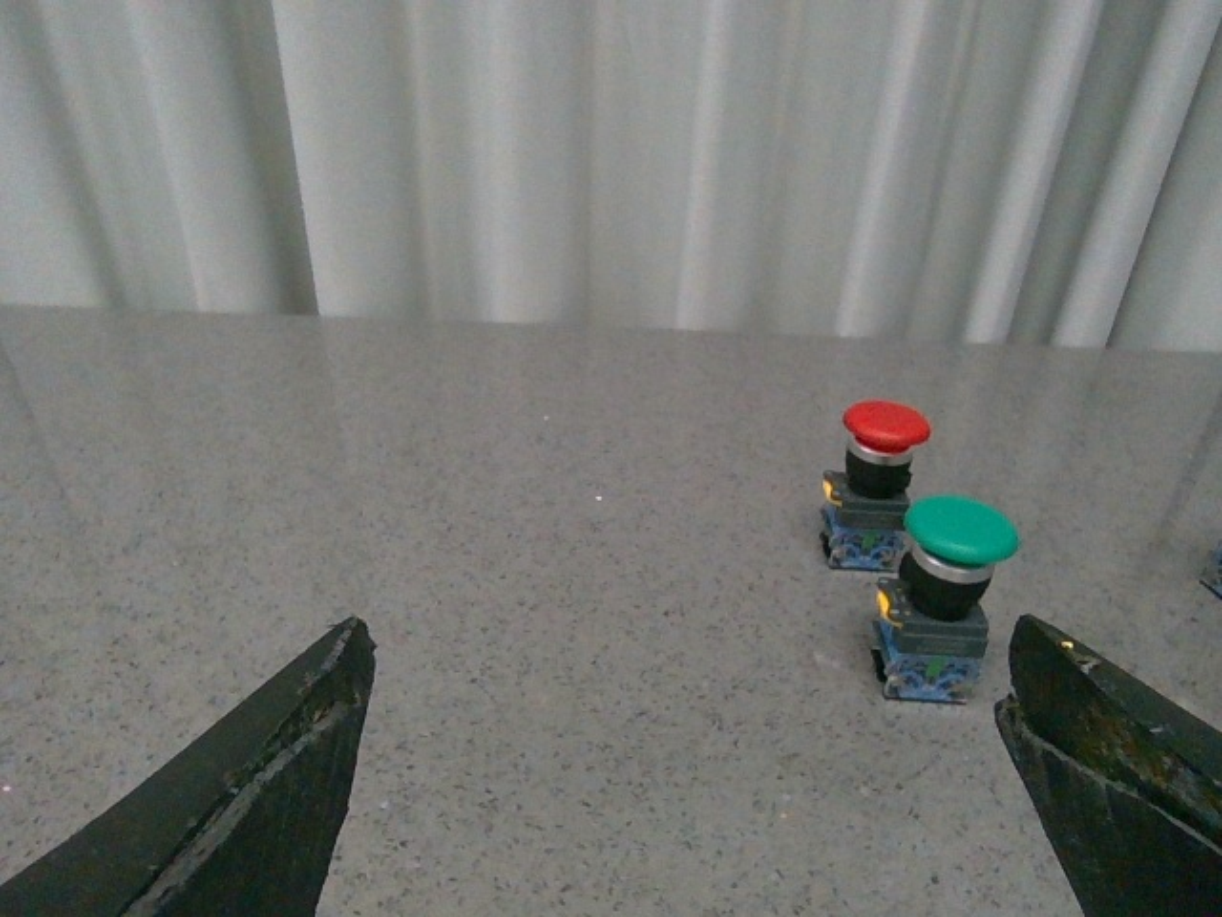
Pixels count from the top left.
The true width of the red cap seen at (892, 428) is 37 mm.
